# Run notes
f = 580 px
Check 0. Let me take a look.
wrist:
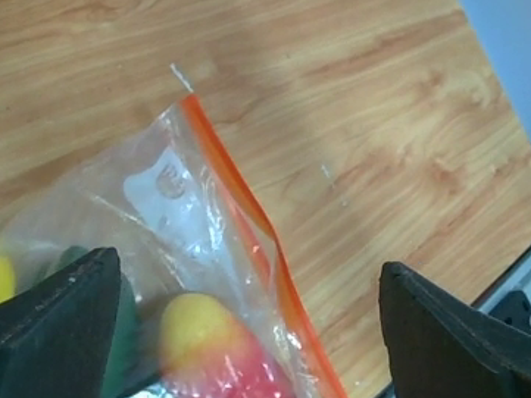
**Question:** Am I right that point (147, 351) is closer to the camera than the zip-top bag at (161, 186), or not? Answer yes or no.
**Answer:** Yes

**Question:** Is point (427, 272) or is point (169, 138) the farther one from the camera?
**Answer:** point (427, 272)

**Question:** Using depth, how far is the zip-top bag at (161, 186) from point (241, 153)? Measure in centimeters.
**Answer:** 8.7

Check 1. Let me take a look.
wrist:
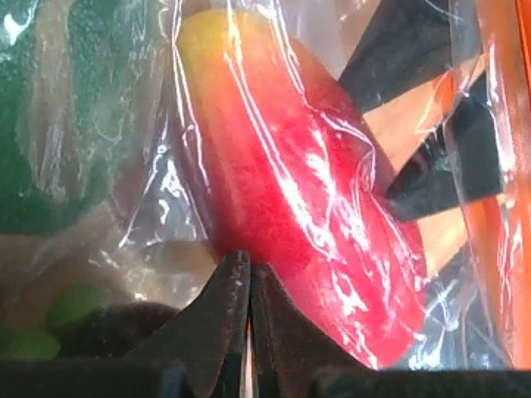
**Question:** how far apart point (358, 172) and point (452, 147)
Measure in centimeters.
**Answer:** 2.5

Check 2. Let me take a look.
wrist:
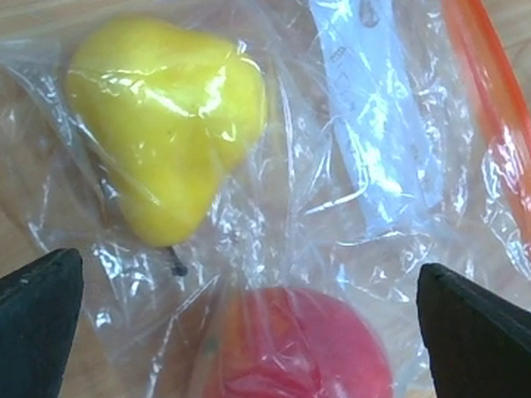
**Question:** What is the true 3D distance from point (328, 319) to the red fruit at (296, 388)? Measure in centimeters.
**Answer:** 3.0

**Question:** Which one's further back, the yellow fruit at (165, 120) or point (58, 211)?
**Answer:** point (58, 211)

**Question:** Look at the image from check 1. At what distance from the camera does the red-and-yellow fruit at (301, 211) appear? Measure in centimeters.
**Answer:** 14.3

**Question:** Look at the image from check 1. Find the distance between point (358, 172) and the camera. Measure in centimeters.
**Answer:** 14.9

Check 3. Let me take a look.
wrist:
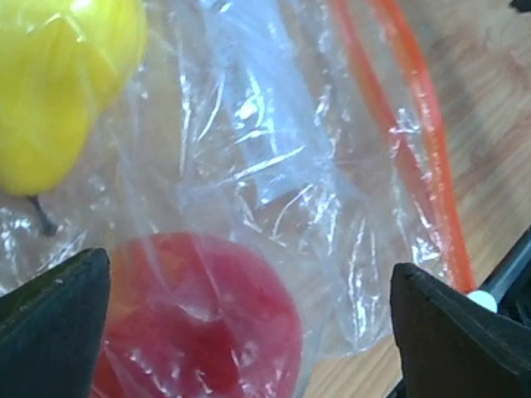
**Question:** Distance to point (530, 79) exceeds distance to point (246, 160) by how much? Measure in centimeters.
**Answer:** 25.3

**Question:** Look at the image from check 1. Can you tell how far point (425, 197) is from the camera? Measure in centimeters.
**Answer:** 14.5

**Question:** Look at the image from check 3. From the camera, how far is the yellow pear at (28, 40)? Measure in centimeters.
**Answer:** 16.6

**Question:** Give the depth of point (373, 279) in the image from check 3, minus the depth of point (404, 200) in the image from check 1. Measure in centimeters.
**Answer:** 18.6

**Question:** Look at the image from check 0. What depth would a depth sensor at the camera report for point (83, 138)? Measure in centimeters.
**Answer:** 38.6

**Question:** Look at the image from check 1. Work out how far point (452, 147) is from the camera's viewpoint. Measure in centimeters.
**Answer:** 13.5

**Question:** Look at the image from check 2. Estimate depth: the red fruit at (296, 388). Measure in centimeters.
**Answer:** 19.7

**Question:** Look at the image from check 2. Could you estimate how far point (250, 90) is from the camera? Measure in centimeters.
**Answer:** 21.8

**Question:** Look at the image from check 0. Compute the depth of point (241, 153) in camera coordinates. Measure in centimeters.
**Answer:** 45.1

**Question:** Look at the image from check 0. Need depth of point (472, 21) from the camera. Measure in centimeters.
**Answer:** 71.9

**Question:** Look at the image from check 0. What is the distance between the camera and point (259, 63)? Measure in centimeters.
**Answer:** 48.1

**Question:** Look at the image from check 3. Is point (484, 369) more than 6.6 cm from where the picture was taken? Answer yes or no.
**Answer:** Yes

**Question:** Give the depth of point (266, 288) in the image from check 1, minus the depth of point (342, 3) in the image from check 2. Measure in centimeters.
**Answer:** -18.7

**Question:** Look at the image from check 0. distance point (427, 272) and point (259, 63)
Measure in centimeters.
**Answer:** 24.1

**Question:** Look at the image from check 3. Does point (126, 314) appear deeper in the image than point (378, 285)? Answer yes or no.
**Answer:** No

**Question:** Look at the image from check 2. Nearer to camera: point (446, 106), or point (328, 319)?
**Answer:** point (328, 319)

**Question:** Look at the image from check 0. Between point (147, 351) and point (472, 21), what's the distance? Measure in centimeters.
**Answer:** 61.1

